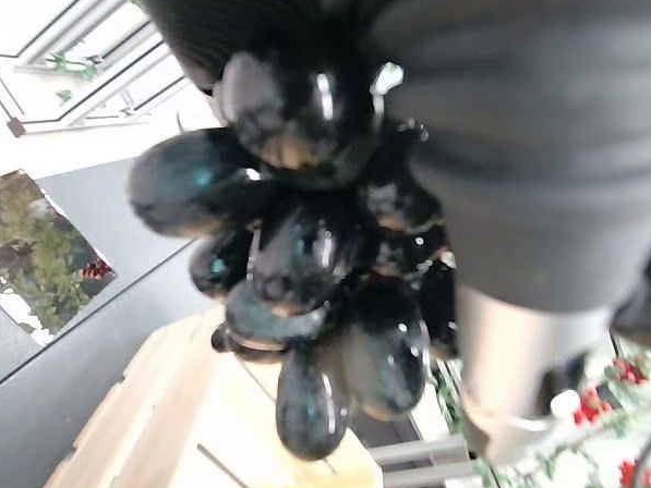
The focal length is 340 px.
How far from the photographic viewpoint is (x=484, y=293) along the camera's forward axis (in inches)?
2.48

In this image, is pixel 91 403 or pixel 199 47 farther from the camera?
pixel 91 403

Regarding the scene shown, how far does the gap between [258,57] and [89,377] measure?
1.198ft

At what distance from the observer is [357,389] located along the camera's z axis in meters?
0.09

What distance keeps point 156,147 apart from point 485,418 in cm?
10.1

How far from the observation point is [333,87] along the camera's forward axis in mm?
62

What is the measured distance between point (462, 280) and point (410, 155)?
2.7 cm

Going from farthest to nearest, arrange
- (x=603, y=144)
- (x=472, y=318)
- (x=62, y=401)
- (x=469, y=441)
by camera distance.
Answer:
1. (x=62, y=401)
2. (x=469, y=441)
3. (x=472, y=318)
4. (x=603, y=144)

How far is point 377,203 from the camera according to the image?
75 millimetres

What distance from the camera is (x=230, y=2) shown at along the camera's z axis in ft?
0.20

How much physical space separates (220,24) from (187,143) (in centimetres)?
2.6

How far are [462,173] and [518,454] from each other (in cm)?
7.5

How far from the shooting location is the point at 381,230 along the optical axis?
3.22 inches

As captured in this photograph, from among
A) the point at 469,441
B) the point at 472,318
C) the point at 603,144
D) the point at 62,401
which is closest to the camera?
the point at 603,144

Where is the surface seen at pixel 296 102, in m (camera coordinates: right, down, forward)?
(-0.005, -0.025, 0.063)

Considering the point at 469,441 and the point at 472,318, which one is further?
the point at 469,441

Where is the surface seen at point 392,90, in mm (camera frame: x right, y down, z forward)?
(12, -28, 62)

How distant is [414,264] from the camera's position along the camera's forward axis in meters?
0.09

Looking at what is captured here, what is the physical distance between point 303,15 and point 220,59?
2.2 centimetres

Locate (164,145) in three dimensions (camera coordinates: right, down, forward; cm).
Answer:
(-3.7, -2.3, 8.0)

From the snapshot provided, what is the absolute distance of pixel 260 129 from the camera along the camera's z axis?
6.7 centimetres

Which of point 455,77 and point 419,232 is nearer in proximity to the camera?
point 455,77

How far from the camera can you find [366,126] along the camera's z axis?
0.07m
